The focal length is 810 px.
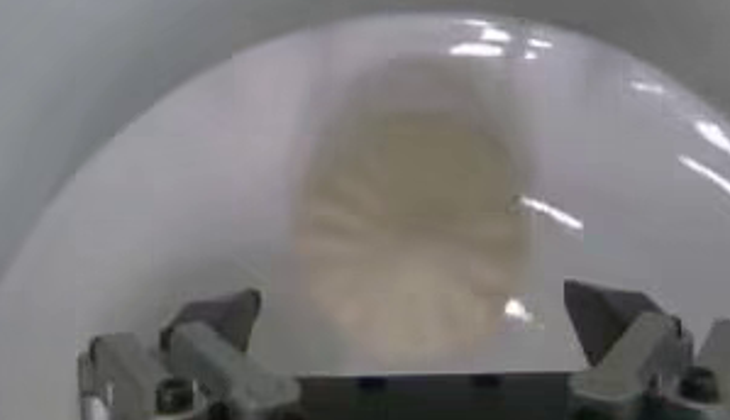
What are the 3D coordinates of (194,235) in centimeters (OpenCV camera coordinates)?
(-5.9, 0.8, 28.6)

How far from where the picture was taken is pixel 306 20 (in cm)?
29.7

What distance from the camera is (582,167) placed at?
0.29 metres

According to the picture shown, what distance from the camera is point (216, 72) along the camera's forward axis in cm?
27.3

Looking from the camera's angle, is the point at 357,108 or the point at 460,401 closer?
the point at 460,401

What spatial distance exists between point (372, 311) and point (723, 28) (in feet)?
0.57

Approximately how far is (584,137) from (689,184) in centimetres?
4.2

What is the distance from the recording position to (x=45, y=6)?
11.49 inches

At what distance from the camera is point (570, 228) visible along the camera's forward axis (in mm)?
297

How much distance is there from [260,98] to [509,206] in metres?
0.10

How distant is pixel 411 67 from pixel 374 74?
0.01m

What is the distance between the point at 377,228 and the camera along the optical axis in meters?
0.29

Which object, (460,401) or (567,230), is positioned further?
(567,230)

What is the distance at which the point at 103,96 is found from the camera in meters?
0.29

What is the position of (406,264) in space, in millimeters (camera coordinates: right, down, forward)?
(15, 19, 294)

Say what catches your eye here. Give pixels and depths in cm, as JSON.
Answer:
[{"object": "baozi", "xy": [413, 218], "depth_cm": 29.2}]

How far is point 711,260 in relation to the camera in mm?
296
